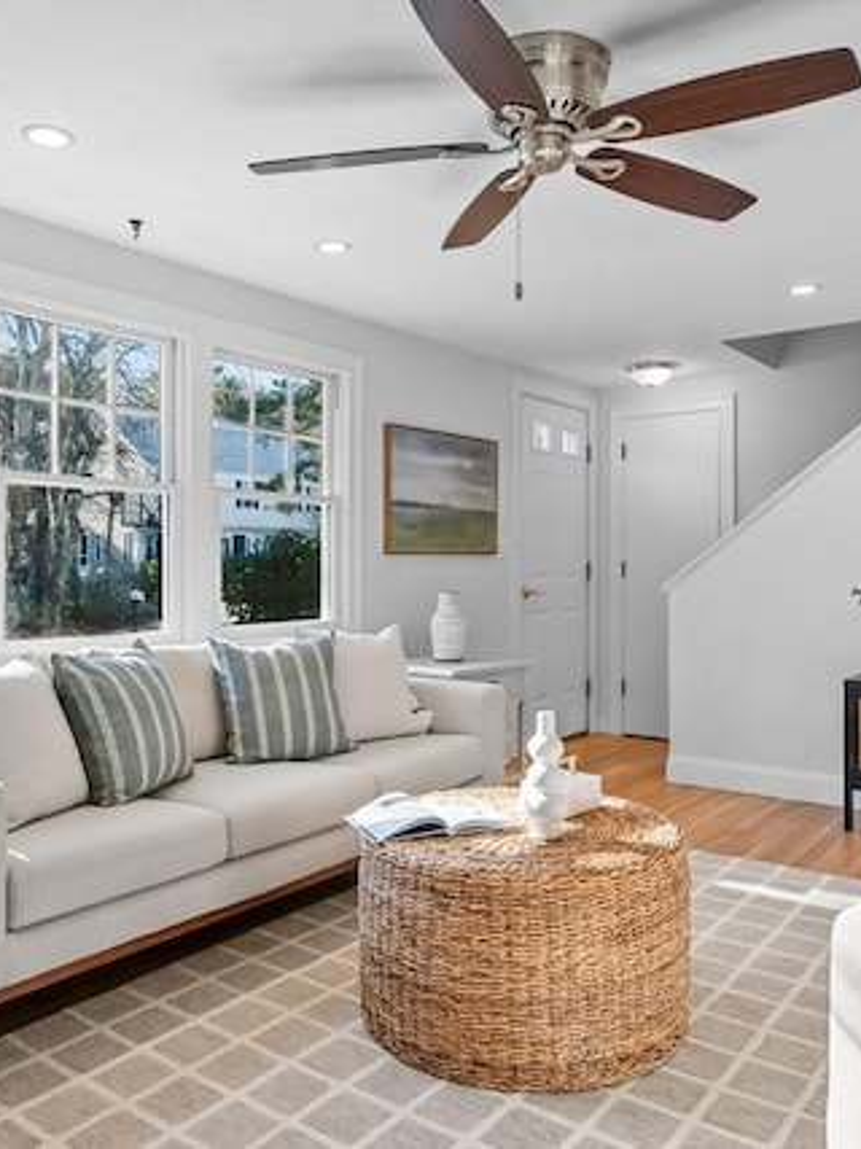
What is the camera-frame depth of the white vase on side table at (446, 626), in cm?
488.3
